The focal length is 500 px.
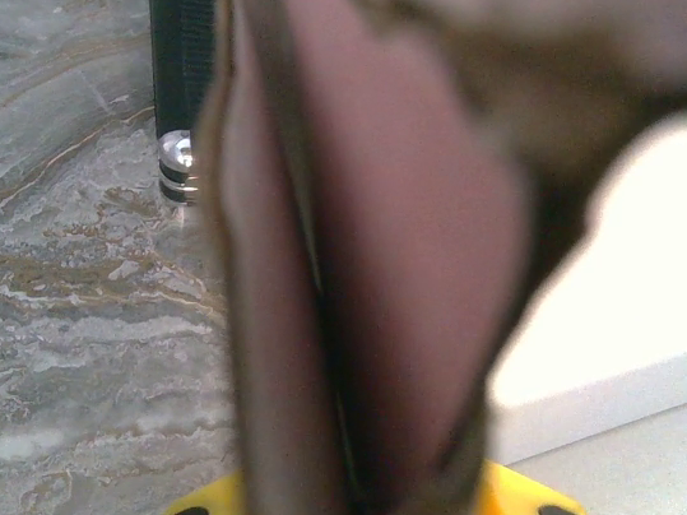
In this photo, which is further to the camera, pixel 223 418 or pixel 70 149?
pixel 70 149

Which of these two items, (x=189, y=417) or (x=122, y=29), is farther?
(x=122, y=29)

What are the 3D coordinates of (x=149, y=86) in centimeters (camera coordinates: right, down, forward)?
(-12.5, -11.1, 32.9)

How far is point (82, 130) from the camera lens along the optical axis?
304 mm

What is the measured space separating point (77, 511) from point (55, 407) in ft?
0.166

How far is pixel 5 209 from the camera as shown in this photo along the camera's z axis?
0.901 feet

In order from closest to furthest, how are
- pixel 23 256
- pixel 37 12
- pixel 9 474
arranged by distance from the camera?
1. pixel 9 474
2. pixel 23 256
3. pixel 37 12

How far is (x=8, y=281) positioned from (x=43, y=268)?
1.7cm

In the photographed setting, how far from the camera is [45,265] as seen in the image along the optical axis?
0.888 feet

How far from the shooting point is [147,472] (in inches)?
9.85

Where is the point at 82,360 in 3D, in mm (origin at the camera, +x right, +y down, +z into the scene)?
(-134, 53, 260)

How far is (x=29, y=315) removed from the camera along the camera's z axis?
0.260 meters

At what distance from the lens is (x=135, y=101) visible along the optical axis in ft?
1.056

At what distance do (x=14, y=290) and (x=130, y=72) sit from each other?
0.510ft

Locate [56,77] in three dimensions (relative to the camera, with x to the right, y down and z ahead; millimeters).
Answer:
(-175, -110, 311)

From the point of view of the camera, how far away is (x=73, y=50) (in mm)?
321

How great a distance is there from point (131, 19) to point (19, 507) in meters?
0.297

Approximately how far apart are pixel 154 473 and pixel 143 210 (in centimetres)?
14.5

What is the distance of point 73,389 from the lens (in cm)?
25.4

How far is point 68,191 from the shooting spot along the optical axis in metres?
0.288

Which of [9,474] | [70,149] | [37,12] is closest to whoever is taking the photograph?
[9,474]

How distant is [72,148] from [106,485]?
188 millimetres

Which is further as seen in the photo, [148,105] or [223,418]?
[148,105]
